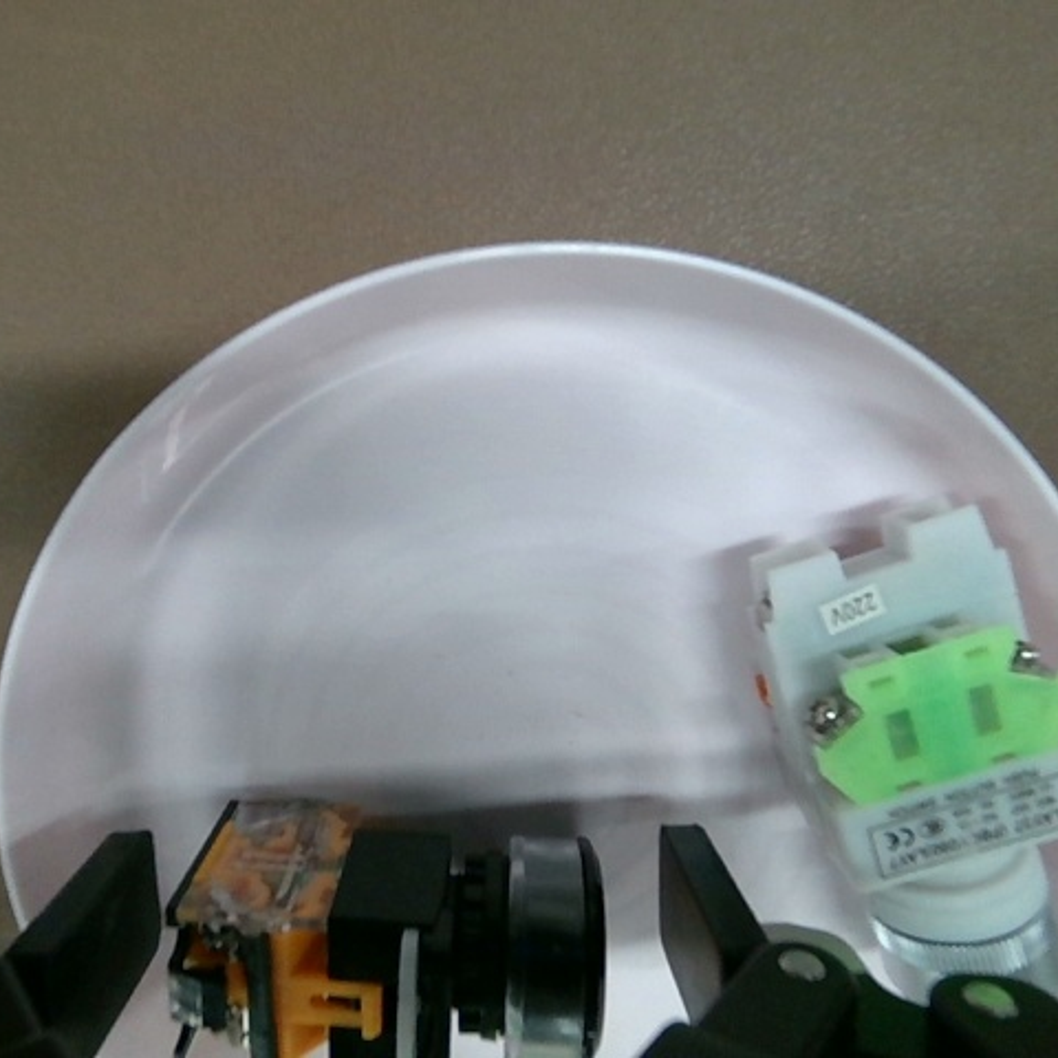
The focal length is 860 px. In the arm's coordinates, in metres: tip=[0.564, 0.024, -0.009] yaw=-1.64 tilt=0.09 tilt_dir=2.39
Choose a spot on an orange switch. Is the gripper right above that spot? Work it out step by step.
Orange switch: at (382, 918)
Where the gripper would land: (407, 842)
Gap right in the image ≈ 0.000 m
Gap up in the image ≈ 0.009 m, ignoring height (the point only appears below the landing spot because of the viewpoint)
Image right, in the arm's axes = (cos(yaw), sin(yaw)) = (cos(-1.64), sin(-1.64)) = (-0.069, -0.998)
Image up, in the arm's axes = (-sin(yaw), cos(yaw)) = (0.998, -0.069)
Move = gap right × image right + gap up × image up = 0.000 × (-0.069, -0.998) + 0.009 × (0.998, -0.069) = (0.009, -0.001) m
New position = tip + move = (0.564, 0.024) + (0.009, -0.001) = (0.573, 0.023) m
Distance to move = √(0.009² + (-0.001)²) = 0.009 m
Lined up (within 0.02 m)? 0.009 < 0.02, so yes
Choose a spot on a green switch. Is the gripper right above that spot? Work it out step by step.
Green switch: at (933, 761)
Where the gripper would land: (407, 842)
Gap right in the image ≈ 0.080 m
Gap up in the image ≈ 0.034 m
Image right, in the arm's axes = (cos(yaw), sin(yaw)) = (cos(-1.64), sin(-1.64)) = (-0.069, -0.998)
Image up, in the arm's axes = (-sin(yaw), cos(yaw)) = (0.998, -0.069)
Move = gap right × image right + gap up × image up = 0.080 × (-0.069, -0.998) + 0.034 × (0.998, -0.069) = (0.028, -0.082) m
New position = tip + move = (0.564, 0.024) + (0.028, -0.082) = (0.592, -0.058) m
Distance to move = √(0.028² + (-0.082)²) = 0.087 m
Lined up (within 0.02 m)? 0.087 ≥ 0.02, so no
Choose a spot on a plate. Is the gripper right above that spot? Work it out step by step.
Plate: at (417, 574)
Where the gripper would land: (407, 842)
Gap right in the image ≈ 0.004 m
Gap up in the image ≈ 0.054 m
Image right, in the arm's axes = (cos(yaw), sin(yaw)) = (cos(-1.64), sin(-1.64)) = (-0.069, -0.998)
Image up, in the arm's axes = (-sin(yaw), cos(yaw)) = (0.998, -0.069)
Move = gap right × image right + gap up × image up = 0.004 × (-0.069, -0.998) + 0.054 × (0.998, -0.069) = (0.054, -0.008) m
New position = tip + move = (0.564, 0.024) + (0.054, -0.008) = (0.618, 0.016) m
Distance to move = √(0.054² + (-0.008)²) = 0.055 m
Lined up (within 0.02 m)? 0.055 ≥ 0.02, so no
